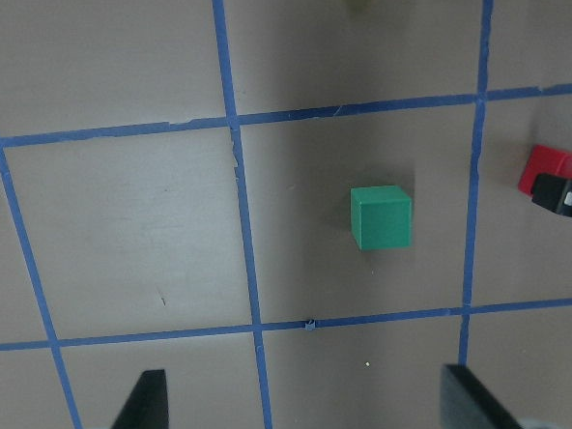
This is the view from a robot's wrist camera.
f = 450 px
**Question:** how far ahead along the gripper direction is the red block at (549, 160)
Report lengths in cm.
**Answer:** Approx. 27.7 cm

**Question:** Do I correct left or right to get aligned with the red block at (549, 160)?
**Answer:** Right

